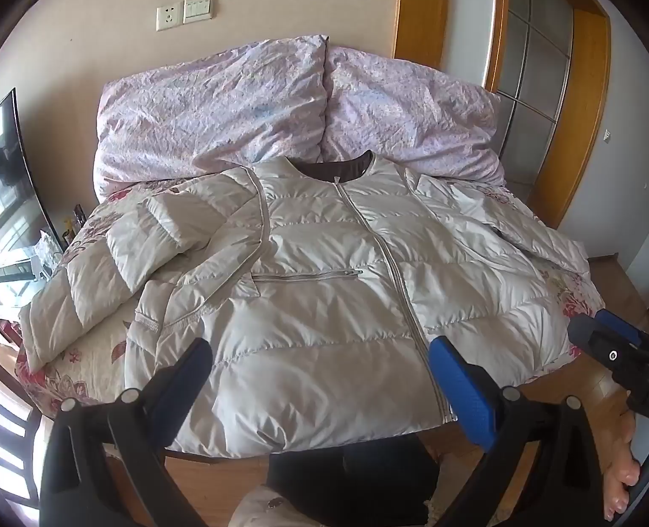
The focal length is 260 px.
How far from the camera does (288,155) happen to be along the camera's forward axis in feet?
1.77

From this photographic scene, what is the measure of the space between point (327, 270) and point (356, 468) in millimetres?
345

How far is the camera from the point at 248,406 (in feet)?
0.54

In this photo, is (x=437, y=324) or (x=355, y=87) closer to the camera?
(x=437, y=324)

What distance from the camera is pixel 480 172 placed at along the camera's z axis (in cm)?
62.6

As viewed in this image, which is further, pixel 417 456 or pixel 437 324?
pixel 417 456

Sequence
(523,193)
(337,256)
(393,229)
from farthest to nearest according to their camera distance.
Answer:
(523,193)
(393,229)
(337,256)

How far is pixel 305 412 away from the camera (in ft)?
0.54

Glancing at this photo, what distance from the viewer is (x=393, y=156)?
0.59 meters

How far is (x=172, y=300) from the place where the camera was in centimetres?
25.1

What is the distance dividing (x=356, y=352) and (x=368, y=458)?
28.0 cm

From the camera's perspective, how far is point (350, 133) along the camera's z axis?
1.883 ft

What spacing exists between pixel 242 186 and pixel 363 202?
227 millimetres

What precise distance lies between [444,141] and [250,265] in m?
0.59

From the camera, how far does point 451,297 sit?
27.6cm

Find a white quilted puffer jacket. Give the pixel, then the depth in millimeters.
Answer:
(323, 262), 312 millimeters

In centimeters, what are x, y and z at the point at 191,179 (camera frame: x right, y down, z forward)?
(-31.3, -19.9, 53.4)

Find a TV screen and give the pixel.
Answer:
(5,194)

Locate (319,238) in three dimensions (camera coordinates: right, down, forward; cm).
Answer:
(-0.6, -3.2, 33.1)
